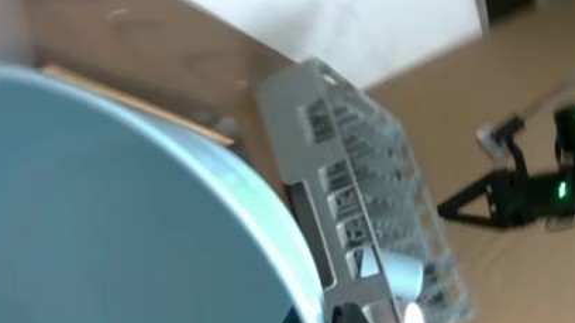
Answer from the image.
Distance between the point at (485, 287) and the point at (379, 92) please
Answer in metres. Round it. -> 0.53
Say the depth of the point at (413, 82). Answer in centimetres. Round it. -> 112
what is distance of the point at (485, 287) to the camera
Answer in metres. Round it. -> 1.01
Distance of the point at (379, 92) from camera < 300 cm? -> yes
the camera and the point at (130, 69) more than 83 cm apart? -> no
